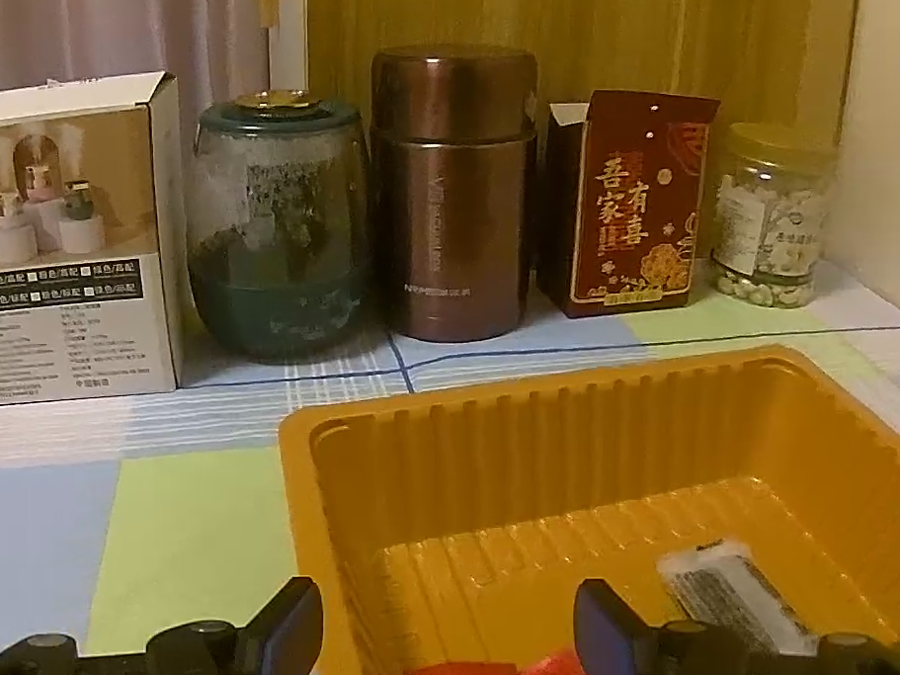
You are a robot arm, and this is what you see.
Would swinging the camera right bring the nut jar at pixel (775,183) closer to the middle of the image?
a: no
b: yes
-> b
Of the nut jar and the brown canister, how many sit further left in the photo than the brown canister: none or one?
a: one
b: none
-> b
